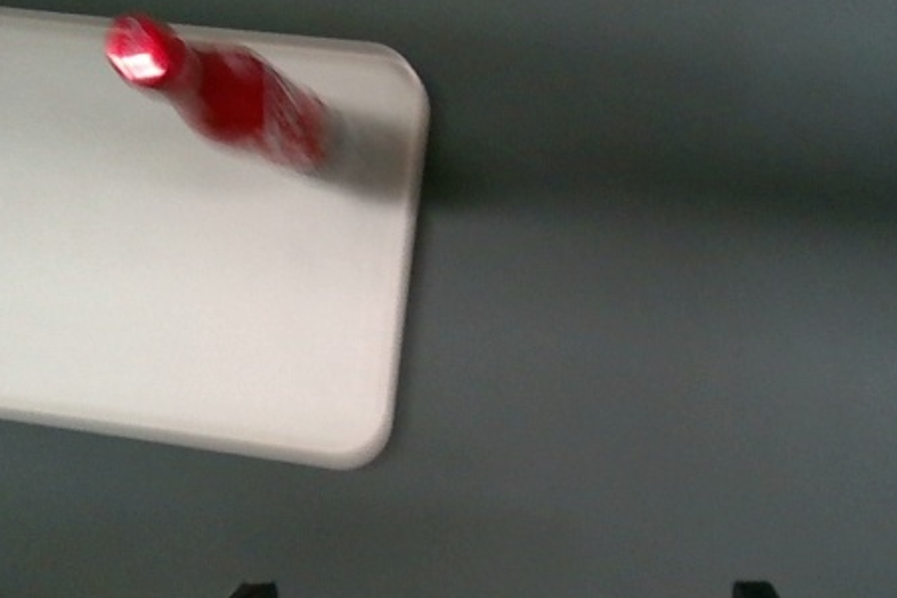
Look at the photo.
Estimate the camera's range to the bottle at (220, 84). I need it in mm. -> around 371 mm
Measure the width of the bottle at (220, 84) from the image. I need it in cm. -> around 4.8 cm
